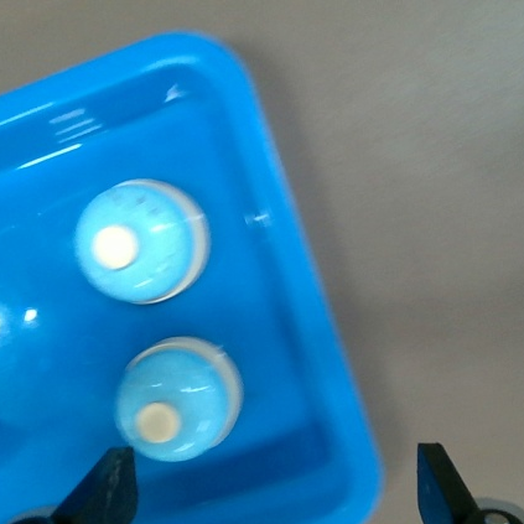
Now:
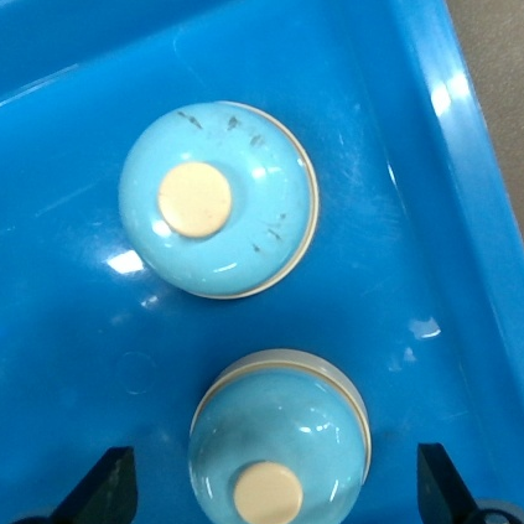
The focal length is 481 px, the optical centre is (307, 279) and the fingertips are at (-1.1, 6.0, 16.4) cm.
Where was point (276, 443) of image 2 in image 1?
[166, 392]
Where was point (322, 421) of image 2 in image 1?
[195, 379]
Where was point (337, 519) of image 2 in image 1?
[210, 441]
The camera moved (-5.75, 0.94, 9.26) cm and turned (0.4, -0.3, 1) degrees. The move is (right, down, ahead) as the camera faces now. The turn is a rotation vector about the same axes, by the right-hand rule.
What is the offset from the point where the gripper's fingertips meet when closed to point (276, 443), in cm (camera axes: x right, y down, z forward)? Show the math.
In image 1: (166, 392)
Lens distortion: small
Without the rotation = (166, 392) rotated by (-0.4, 0.3, -1) degrees = (171, 398)
Parallax in x = 171 - 276 = -105 px
Pixels from centre = 171 - 307 = -136 px
Depth = (focal length × move right - pixels from centre × move ahead) / parallax = (481 × (-5.75) - (-136) × 9.26) / (-105) = (-2765.75 - (-1259.36)) / (-105) = -1506.39 / (-105) = 14.3 cm
Right of the camera = (x - centre x) × depth / focal length = (276 - 307) × 14.3 / 481 = -0.9 cm
Down from the camera = (y - centre y) × depth / focal length = (443 - 279) × 14.3 / 481 = 4.9 cm
From the fingertips = (right, down, depth) - fingertips = (-0.9, 4.9, 14.3) - (-1.1, 6.0, 16.4) = (0.2, -1.1, -2.1) cm
Between the fingers? maybe
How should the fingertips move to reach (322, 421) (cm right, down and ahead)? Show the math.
In image 1: (195, 379)
Lens distortion: small
Without the rotation = (195, 379) rotated by (-0.4, 0.3, -1) degrees = (199, 384)
Parallax in x = 199 - 322 = -123 px
Pixels from centre = 199 - 307 = -108 px
Depth = (focal length × move right - pixels from centre × move ahead) / parallax = (481 × (-5.75) - (-108) × 9.26) / (-123) = (-2765.75 - (-1000.08)) / (-123) = -1765.67 / (-123) = 14.4 cm
Right of the camera = (x - centre x) × depth / focal length = (322 - 307) × 14.4 / 481 = 0.4 cm
Down from the camera = (y - centre y) × depth / focal length = (421 - 279) × 14.4 / 481 = 4.3 cm
From the fingertips = (right, down, depth) - fingertips = (0.4, 4.3, 14.4) - (-1.1, 6.0, 16.4) = (1.5, -1.7, -2.0) cm
Between the fingers? no
